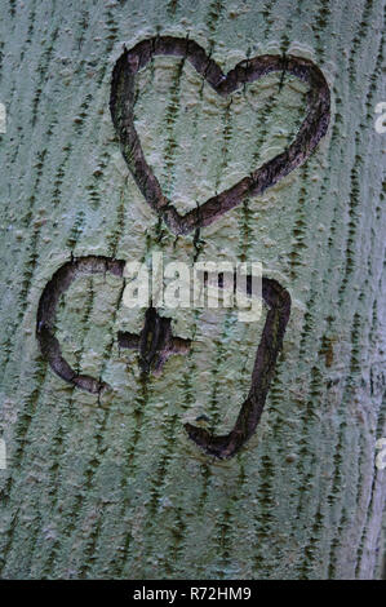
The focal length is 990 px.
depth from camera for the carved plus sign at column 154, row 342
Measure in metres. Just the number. 0.531
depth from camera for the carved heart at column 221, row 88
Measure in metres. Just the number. 0.543
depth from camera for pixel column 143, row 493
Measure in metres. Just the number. 0.528
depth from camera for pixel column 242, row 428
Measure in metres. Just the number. 0.534
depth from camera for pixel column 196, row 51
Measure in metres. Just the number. 0.545
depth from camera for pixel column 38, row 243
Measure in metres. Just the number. 0.546
